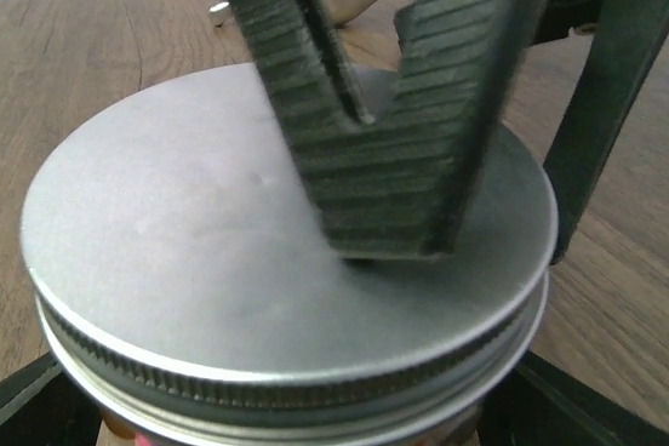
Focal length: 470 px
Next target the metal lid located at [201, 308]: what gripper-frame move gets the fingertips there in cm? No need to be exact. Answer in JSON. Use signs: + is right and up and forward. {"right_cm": -1, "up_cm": 4, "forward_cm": -3}
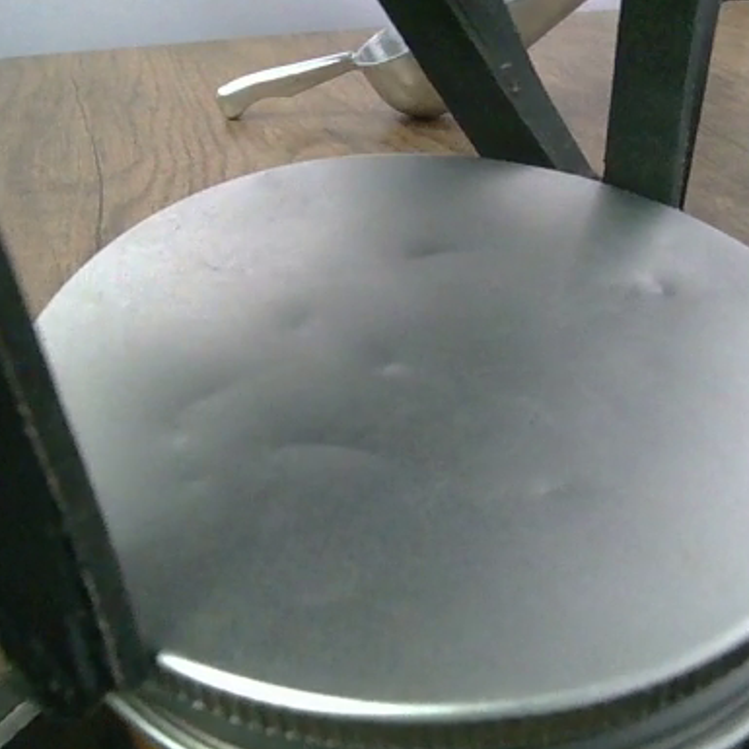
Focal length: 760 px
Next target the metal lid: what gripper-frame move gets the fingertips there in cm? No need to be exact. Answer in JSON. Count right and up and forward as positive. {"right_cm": 0, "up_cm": 4, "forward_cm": -1}
